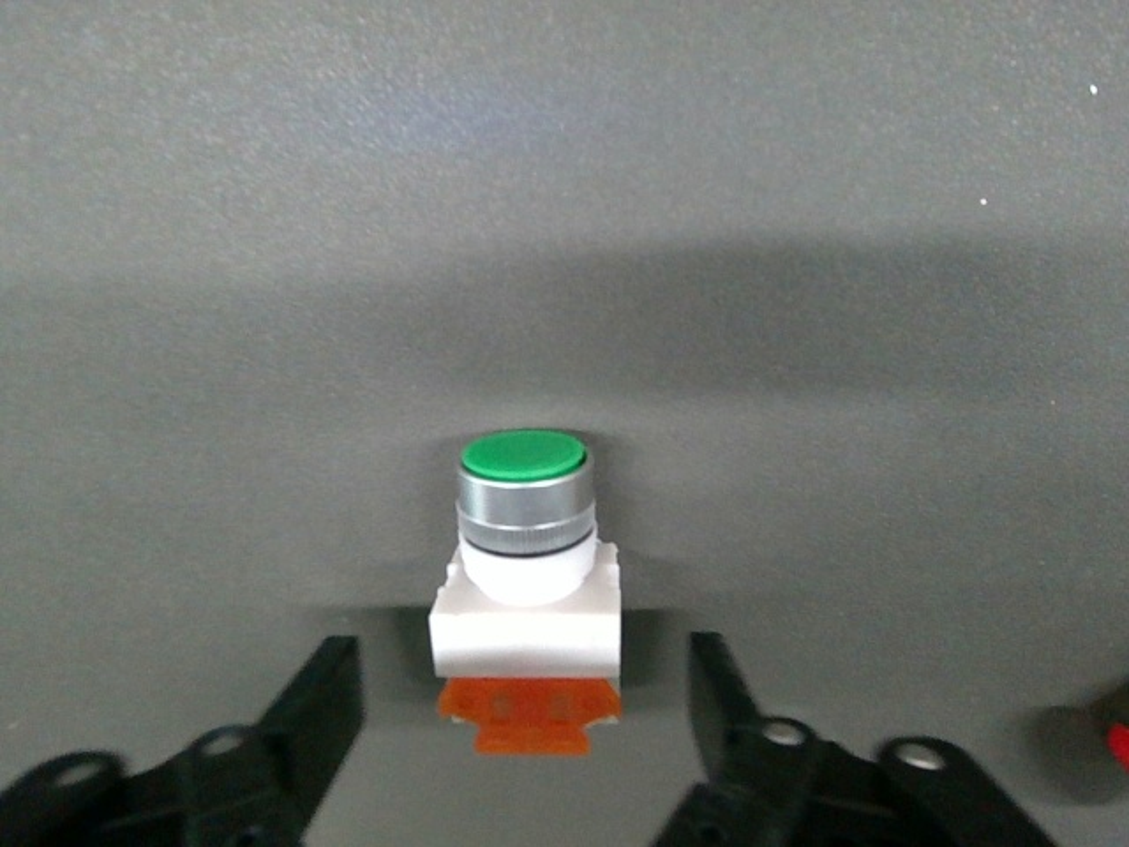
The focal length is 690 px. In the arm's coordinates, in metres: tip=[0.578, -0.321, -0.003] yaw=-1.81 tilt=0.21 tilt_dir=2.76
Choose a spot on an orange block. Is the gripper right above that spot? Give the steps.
Orange block: at (523, 715)
Going straight down, the gripper lands at: (527, 689)
Offset right in the image: about 0.001 m
Offset up in the image: about 0.012 m (measured parallel to the ground, though from here the point appears below the landing spot)
Image right, in the arm's axes = (cos(yaw), sin(yaw)) = (cos(-1.81), sin(-1.81)) = (-0.237, -0.972)
Image up, in the arm's axes = (-sin(yaw), cos(yaw)) = (0.972, -0.237)
Move = offset right * image right + offset up * image up = 0.001 * (-0.237, -0.972) + 0.012 * (0.972, -0.237) = (0.011, -0.004) m
Goal = tip + move = (0.578, -0.321) + (0.011, -0.004) = (0.589, -0.325) m
Length of the move = sqrt(0.011^2 + (-0.004)^2) = 0.012 m
Lined up (within 0.02 m)? 0.012 < 0.02, so yes
